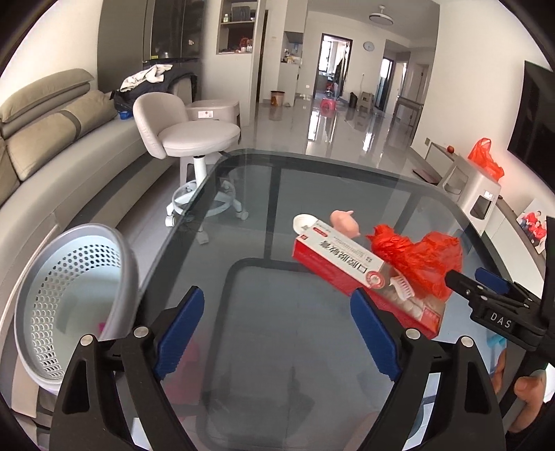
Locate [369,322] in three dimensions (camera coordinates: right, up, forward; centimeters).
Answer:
(4.1, -4.1, 8.4)

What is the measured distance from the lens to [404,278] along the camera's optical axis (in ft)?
0.713

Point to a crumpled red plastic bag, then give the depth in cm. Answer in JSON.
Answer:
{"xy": [420, 264], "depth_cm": 20.7}

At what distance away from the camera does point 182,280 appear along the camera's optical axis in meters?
0.240

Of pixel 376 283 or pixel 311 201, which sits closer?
pixel 376 283

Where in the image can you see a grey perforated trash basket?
(73, 295)

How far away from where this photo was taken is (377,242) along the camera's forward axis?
0.879 feet

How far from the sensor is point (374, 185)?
0.501 meters

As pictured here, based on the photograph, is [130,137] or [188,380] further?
[130,137]

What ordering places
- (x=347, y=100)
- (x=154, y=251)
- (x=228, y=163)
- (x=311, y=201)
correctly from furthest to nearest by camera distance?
(x=347, y=100) > (x=154, y=251) > (x=228, y=163) > (x=311, y=201)

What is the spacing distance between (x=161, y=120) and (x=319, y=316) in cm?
85.1

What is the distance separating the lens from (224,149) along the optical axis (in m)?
0.672

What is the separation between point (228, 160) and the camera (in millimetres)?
473

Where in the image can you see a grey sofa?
(52, 156)

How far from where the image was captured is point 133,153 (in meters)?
0.658

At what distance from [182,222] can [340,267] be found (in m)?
0.235

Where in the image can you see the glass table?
(278, 312)

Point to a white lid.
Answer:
(304, 222)

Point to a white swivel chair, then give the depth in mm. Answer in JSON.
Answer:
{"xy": [187, 139], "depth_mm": 622}

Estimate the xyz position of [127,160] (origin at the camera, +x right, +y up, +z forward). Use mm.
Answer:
(-578, 274, 634)

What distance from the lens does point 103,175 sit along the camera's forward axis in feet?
1.707

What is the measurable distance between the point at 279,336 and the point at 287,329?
1.1cm

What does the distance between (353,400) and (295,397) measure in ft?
0.200
